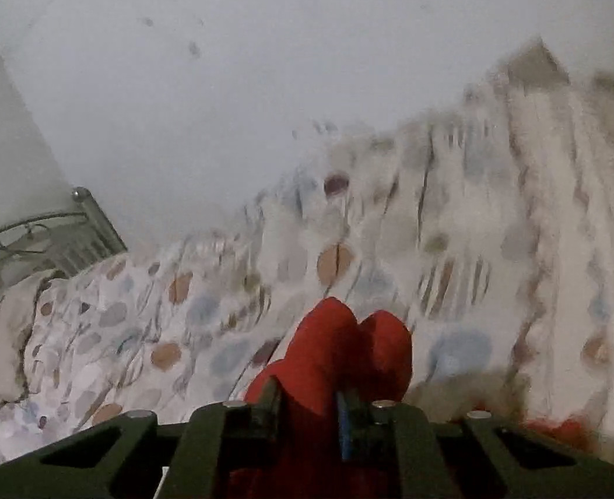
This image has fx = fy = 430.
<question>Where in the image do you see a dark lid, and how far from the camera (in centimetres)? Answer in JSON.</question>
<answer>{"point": null, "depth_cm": null}</answer>
